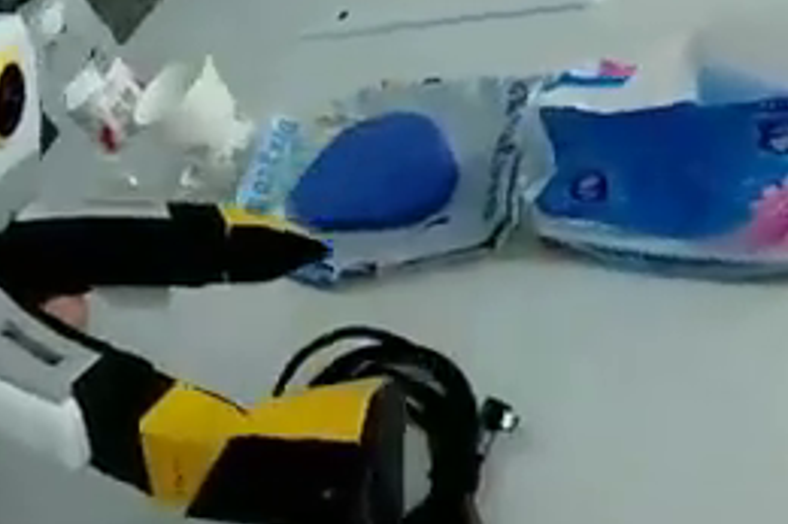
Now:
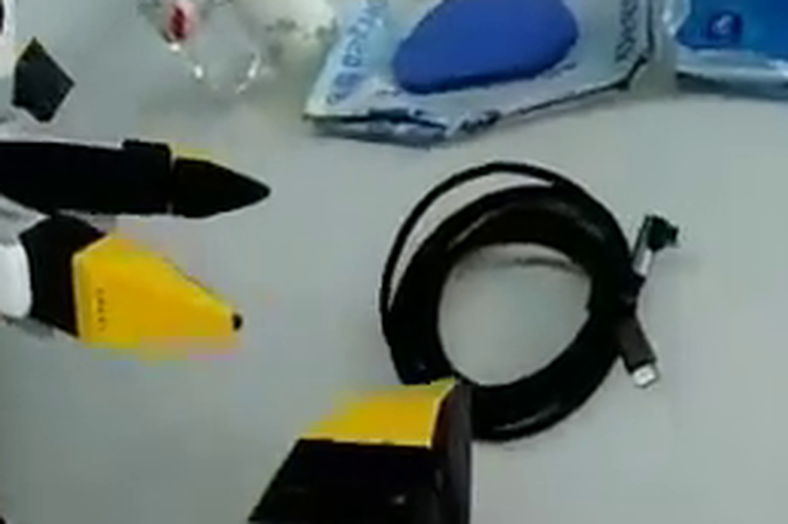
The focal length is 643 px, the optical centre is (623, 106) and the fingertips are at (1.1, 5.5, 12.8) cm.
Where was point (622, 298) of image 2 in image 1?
[470, 469]
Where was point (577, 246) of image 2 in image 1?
[428, 416]
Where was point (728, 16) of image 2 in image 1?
[595, 177]
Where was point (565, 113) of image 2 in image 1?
[435, 270]
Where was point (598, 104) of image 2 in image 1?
[468, 263]
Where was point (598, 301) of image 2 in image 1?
[440, 472]
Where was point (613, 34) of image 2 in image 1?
[484, 189]
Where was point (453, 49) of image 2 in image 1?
[341, 190]
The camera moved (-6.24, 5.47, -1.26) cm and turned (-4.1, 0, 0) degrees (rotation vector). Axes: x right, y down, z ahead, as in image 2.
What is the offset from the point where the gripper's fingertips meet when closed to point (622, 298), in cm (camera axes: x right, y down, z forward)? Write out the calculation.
Match in image 1: (470, 469)
Lens distortion: too large to triangulate
Depth ≈ 23.5 cm
Right of the camera ≈ 0.0 cm
Down from the camera ≈ 7.3 cm
From the fingertips = (right, down, depth) - fingertips = (0.0, 7.3, 23.5) - (1.1, 5.5, 12.8) = (-1.1, 1.8, 10.7) cm
If I closed now, would that point be between the fingertips? no
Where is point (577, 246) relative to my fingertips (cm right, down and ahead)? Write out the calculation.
Match in image 1: (428, 416)
Lens distortion: too large to triangulate
Depth ≈ 25.8 cm
Right of the camera = (x - centre x) × depth / focal length = (577 - 623) × 25.8 / 643 = -1.8 cm
Down from the camera = (y - centre y) × depth / focal length = (246 - 106) × 25.8 / 643 = 5.6 cm
From the fingertips = (right, down, depth) - fingertips = (-1.8, 5.6, 25.8) - (1.1, 5.5, 12.8) = (-2.9, 0.1, 13.0) cm
If I closed now, would that point be between the fingertips? no
